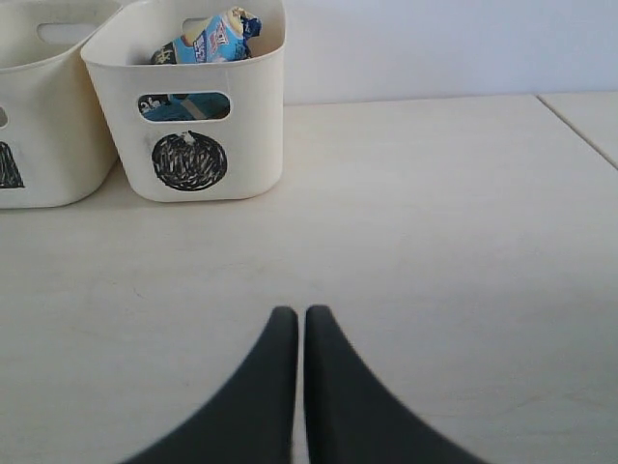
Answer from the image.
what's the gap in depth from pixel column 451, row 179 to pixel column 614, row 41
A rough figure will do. About 13 centimeters.
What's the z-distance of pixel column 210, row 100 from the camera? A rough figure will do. About 47 centimeters.
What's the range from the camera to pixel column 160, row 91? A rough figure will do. About 40 centimeters.
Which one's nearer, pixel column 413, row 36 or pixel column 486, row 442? Pixel column 486, row 442.
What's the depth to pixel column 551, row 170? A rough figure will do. About 52 centimeters.
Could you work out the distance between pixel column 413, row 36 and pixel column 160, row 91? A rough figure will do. About 37 centimeters.
